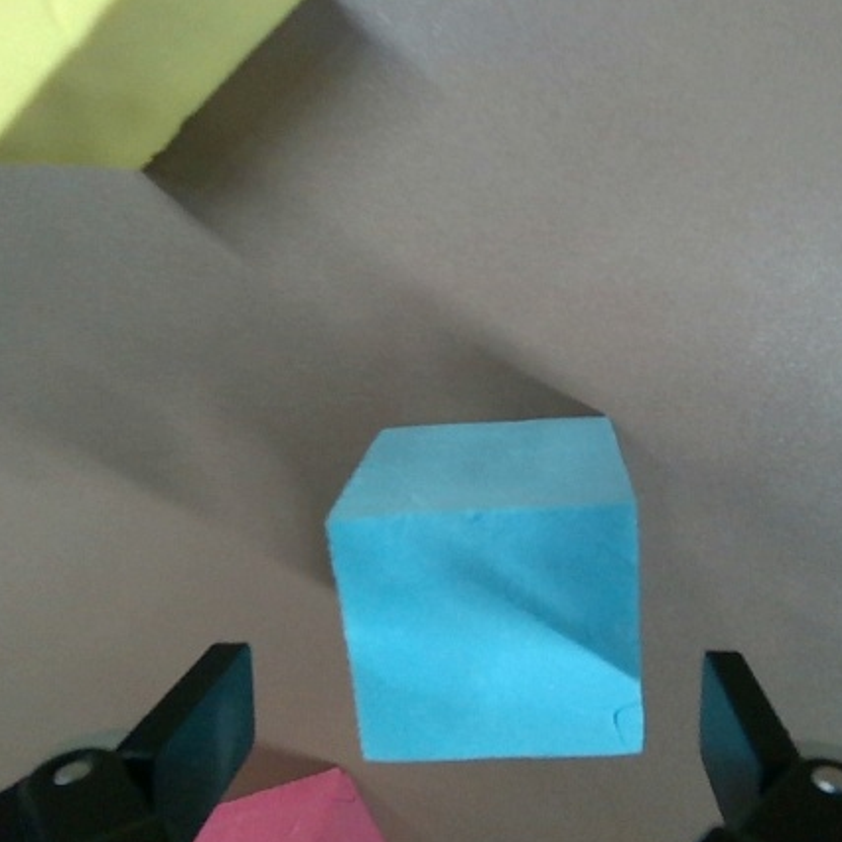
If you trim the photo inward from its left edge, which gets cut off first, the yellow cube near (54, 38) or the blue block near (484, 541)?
the yellow cube

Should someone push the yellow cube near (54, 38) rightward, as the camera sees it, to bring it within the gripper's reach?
yes

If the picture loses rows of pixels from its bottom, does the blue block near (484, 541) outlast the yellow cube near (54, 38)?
no

